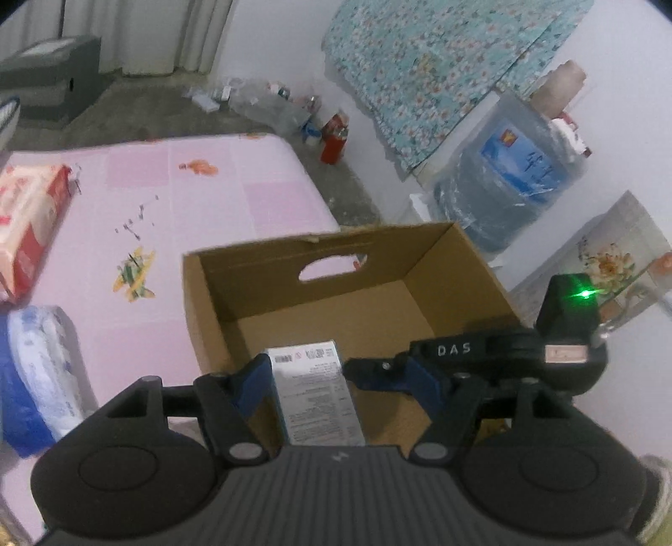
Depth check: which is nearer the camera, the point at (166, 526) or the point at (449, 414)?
point at (166, 526)
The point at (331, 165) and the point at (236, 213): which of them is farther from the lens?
point at (331, 165)
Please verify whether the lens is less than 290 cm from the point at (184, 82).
Yes
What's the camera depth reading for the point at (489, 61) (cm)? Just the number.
70.0
